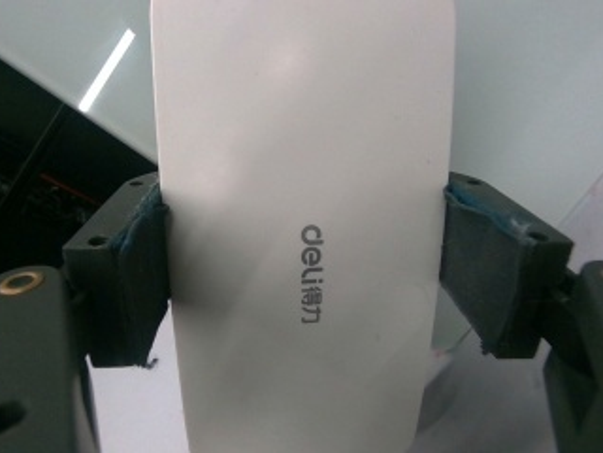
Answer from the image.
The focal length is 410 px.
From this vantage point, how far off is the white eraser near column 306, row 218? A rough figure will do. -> 10 centimeters
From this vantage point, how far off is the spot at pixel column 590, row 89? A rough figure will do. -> 12 centimeters
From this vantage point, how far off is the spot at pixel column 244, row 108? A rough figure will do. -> 9 centimeters
